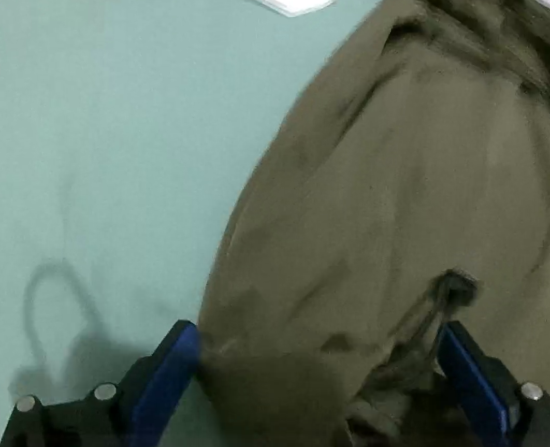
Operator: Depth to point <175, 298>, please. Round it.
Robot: 0.13 m
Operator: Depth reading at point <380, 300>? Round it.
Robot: 0.13 m
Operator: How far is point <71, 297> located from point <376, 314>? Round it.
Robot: 0.14 m
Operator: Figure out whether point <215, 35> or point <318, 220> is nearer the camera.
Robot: point <318, 220>
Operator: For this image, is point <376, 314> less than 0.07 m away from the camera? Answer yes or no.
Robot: no
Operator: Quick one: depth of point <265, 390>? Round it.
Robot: 0.11 m
